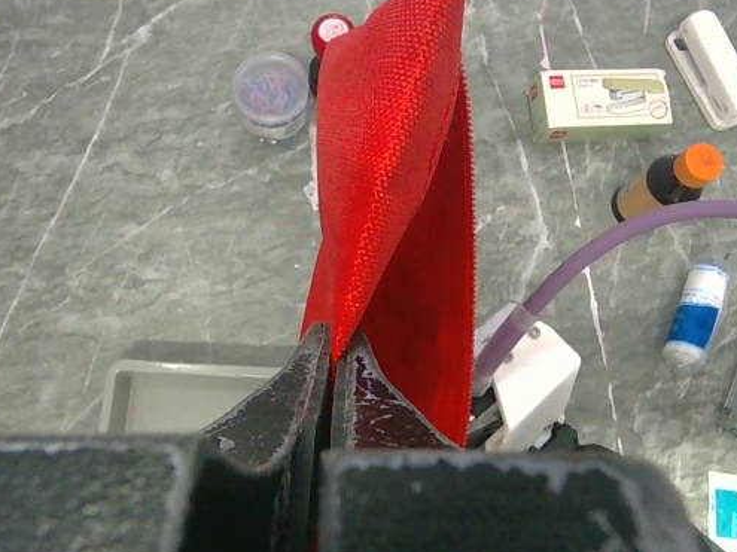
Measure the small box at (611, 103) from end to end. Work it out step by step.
Physical span ≈ 11.7 cm
Endpoints: (531, 106), (669, 101)
Span in pixels = √((669 - 531)² + (106 - 101)²) = 138 px
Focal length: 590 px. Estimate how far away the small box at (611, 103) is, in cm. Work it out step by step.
Distance = focal length · physical span / span in pixels = 590 · 11.7 / 138 = 50.0 cm
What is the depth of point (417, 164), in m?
0.12
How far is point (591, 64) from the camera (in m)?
0.55
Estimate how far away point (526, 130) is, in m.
0.52
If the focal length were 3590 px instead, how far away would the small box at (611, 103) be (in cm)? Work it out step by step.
Distance = focal length · physical span / span in pixels = 3590 · 11.7 / 138 = 304.4 cm
